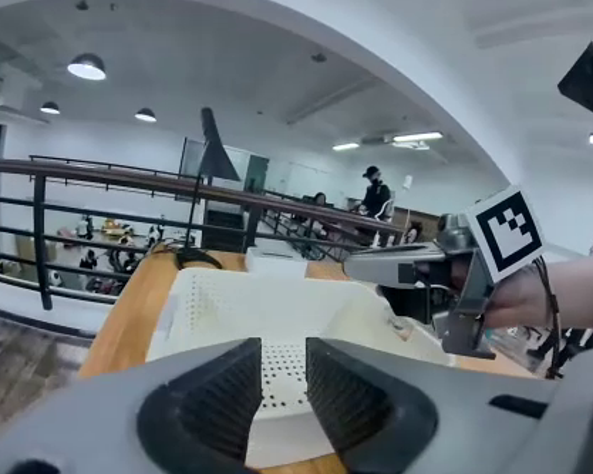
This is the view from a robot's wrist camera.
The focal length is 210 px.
Give me the range from the camera to the basket at pixel 255,306.
Answer: 0.37 m
Camera-to-point at 258,79 range?
Answer: 3.72 m
Estimate depth: the point at 140,160.
Answer: 4.58 m
Does the point at 219,208 appear deeper in the image than the point at 326,54?
Answer: yes
Which has the larger depth value, the point at 154,373 or the point at 455,145?
Answer: the point at 455,145
Report the depth value at the point at 404,113.
Answer: 3.84 m
